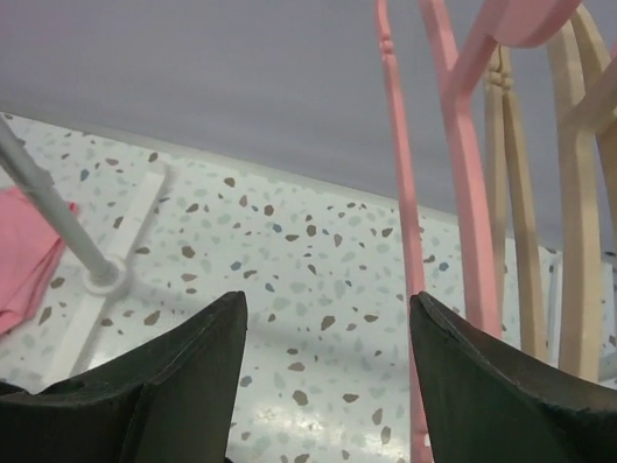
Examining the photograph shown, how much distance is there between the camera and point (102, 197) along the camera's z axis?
2.259 feet

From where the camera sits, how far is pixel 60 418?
0.05m

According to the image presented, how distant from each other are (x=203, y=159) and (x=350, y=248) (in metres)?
0.27

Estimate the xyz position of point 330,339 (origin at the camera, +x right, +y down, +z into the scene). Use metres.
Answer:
(0.029, 0.143, 0.602)

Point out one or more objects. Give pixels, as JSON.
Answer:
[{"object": "hanger", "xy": [464, 187]}]

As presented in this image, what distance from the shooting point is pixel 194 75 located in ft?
2.00

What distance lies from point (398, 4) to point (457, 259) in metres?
0.36

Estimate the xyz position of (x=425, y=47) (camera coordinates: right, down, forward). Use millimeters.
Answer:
(123, -194, 480)

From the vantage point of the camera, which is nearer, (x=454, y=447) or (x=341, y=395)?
(x=454, y=447)

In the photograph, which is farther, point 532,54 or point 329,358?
point 329,358

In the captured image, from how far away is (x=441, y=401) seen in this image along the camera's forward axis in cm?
10.3

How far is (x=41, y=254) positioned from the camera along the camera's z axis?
62.3 cm

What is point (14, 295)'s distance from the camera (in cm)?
59.6

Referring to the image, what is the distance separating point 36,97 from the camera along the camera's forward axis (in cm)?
74.7

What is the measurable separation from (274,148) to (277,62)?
0.16 metres

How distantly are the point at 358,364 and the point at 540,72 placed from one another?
39.9cm

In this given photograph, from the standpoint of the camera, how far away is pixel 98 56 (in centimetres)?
63.0
